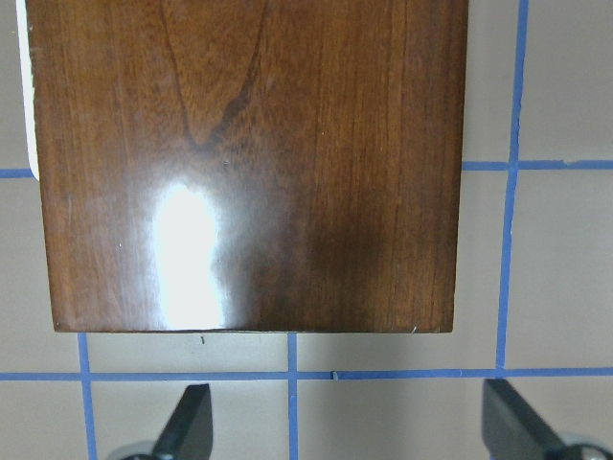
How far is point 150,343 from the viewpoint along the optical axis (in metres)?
0.52

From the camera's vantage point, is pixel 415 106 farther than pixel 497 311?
No

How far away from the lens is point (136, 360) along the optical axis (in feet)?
1.71

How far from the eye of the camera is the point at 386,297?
0.924ft

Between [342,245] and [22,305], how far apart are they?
1.409 feet

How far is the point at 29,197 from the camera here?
1.614 ft

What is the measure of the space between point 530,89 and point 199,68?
14.52 inches

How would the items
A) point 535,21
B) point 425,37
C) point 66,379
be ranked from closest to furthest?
point 425,37, point 535,21, point 66,379

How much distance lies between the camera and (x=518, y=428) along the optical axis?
0.12m

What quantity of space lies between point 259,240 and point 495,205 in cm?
31.9

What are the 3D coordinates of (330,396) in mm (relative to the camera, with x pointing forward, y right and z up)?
(525, 24, -198)

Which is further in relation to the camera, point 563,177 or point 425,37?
point 563,177

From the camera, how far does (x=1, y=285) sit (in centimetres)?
50.6

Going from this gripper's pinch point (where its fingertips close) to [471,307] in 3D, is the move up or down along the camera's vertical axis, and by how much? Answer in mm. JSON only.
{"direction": "down", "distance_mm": 31}

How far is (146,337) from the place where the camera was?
0.52 m

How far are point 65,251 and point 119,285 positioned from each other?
39mm

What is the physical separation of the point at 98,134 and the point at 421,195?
0.657ft

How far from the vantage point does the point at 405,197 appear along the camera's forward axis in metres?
0.27

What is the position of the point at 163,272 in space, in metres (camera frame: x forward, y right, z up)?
(0.281, -0.093, -0.027)

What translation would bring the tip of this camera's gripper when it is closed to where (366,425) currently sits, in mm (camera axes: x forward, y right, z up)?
(370, 55, -176)

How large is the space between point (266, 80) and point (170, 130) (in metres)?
0.07

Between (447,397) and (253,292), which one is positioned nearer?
(253,292)

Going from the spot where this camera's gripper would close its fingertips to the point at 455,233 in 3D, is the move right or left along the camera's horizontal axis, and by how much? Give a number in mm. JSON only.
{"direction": "right", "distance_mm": 78}

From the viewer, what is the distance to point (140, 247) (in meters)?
0.28

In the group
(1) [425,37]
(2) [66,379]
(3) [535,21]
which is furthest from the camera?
(2) [66,379]

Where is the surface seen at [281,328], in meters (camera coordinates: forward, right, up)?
(0.285, -0.019, -0.064)

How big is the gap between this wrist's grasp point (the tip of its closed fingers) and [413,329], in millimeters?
135
